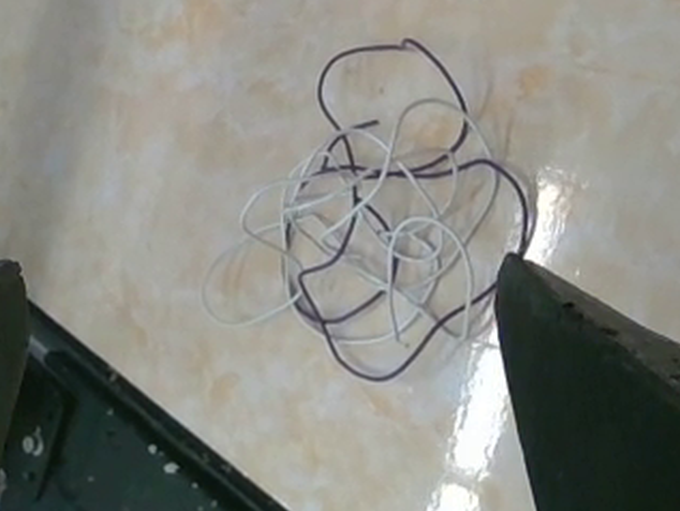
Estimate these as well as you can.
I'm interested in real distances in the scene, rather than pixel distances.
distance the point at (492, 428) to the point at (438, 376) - 0.030 metres.
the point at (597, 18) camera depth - 0.308 metres.
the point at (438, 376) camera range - 0.342 metres.
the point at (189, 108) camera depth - 0.466 metres.
